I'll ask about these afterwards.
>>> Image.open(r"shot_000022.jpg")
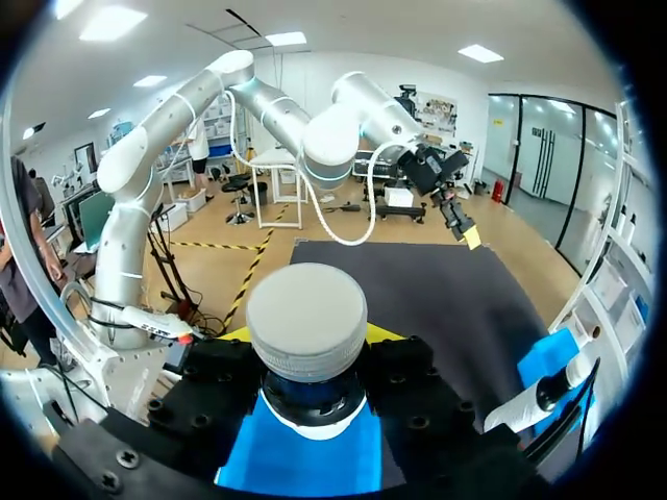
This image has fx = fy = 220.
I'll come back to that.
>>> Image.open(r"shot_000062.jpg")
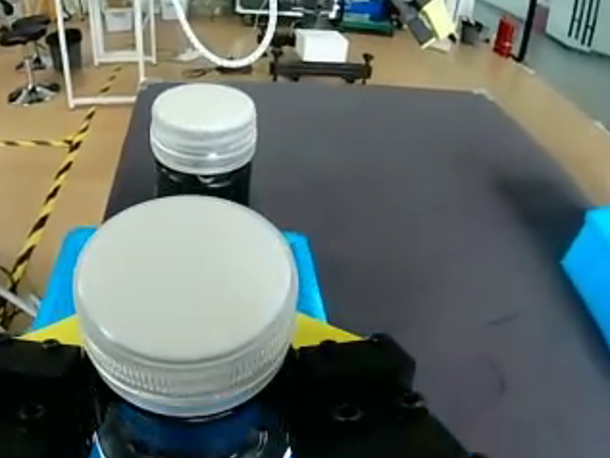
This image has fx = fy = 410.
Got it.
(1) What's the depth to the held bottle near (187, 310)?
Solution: 0.2 feet
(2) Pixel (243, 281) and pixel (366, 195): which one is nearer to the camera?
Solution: Pixel (243, 281)
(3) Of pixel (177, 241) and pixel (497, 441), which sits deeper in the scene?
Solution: Pixel (497, 441)
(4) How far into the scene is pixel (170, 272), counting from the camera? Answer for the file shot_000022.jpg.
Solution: 5.2 feet
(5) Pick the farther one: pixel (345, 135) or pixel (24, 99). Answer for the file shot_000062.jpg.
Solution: Pixel (24, 99)
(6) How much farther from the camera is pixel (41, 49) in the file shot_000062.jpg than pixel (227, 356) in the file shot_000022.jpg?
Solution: 6.7 feet
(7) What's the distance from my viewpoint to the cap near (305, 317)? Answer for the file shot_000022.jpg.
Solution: 0.2 feet
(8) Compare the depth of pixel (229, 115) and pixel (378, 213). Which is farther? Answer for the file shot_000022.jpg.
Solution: Pixel (229, 115)
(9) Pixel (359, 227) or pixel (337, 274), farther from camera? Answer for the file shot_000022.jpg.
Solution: Pixel (359, 227)
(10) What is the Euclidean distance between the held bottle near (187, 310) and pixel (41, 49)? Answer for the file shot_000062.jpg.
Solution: 9.6 feet
